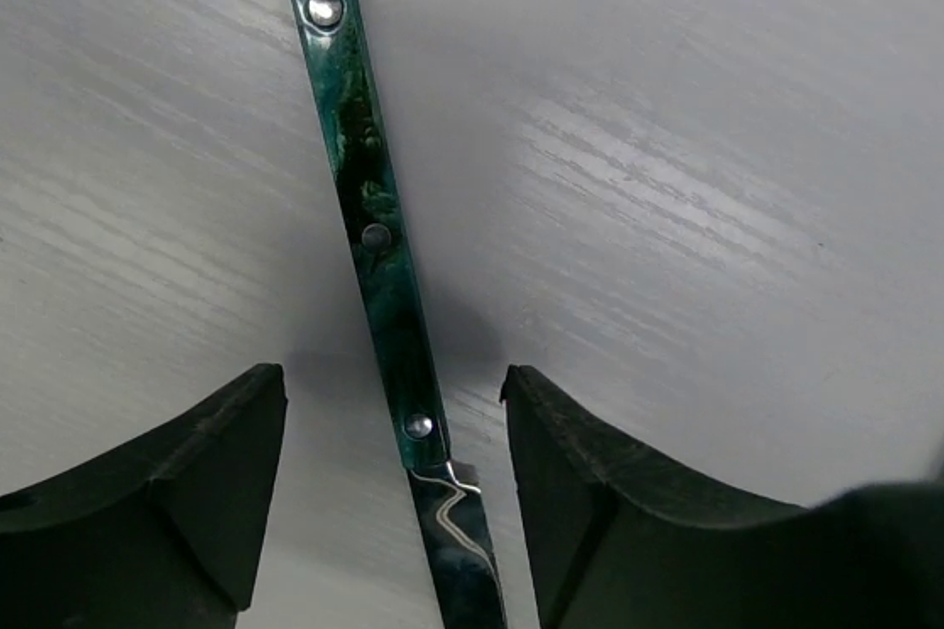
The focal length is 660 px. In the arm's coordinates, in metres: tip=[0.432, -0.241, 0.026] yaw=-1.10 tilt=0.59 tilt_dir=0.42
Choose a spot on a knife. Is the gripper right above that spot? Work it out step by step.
Knife: pixel (381, 281)
Going straight down, the gripper lands at: (389, 369)
Error right in the picture ~ -0.001 m
Error up in the picture ~ 0.022 m
Picture right, in the arm's axes = (cos(yaw), sin(yaw)) = (cos(-1.10), sin(-1.10)) = (0.454, -0.891)
Picture up, in the arm's axes = (-sin(yaw), cos(yaw)) = (0.891, 0.454)
Move = error right * picture right + error up * picture up = -0.001 * (0.454, -0.891) + 0.022 * (0.891, 0.454) = (0.019, 0.011) m
Goal = tip + move = (0.432, -0.241) + (0.019, 0.011) = (0.451, -0.230) m
Distance to move = sqrt(0.019**2 + 0.011**2) = 0.022 m
Lined up (within 0.02 m)? 0.022 >= 0.02, so no
